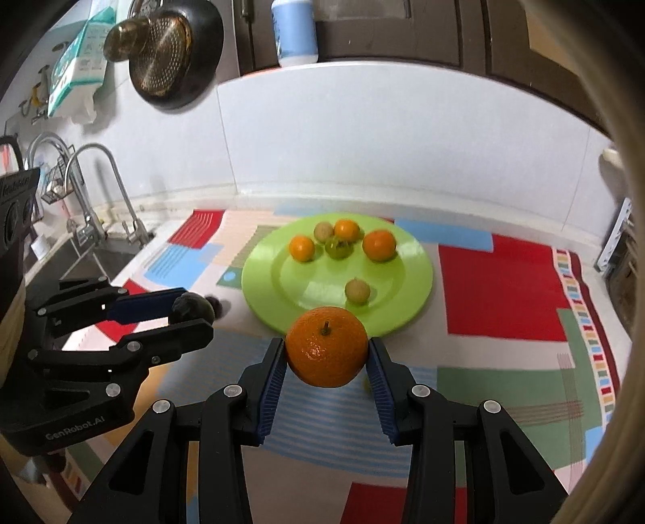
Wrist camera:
| est. distance the large orange near <325, 342> to the colourful patterned cloth near <509, 328> (millimeters) | 228 |
| camera depth of the green plate (millimeters) | 274 |
| the large orange near <325, 342> width, estimated (millimeters) | 38 |
| estimated depth of the tap near <140, 233> (millimeters) | 404 |
| farther from camera (the colourful patterned cloth vs the large orange near <325, 342>) | colourful patterned cloth |
| real distance the tap near <140, 233> to the green plate near <281, 288> (millimeters) | 375 |
